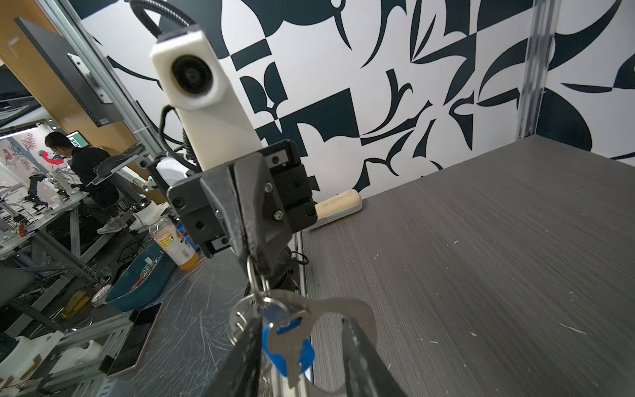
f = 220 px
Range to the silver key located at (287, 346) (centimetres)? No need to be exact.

Roughly 11 centimetres.

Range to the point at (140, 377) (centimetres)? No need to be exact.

Roughly 48 centimetres.

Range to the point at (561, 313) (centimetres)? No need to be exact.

Roughly 32 centimetres.

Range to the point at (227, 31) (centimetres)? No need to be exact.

Roughly 52 centimetres.

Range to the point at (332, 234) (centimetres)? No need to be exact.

Roughly 61 centimetres.

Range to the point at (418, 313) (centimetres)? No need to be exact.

Roughly 38 centimetres.

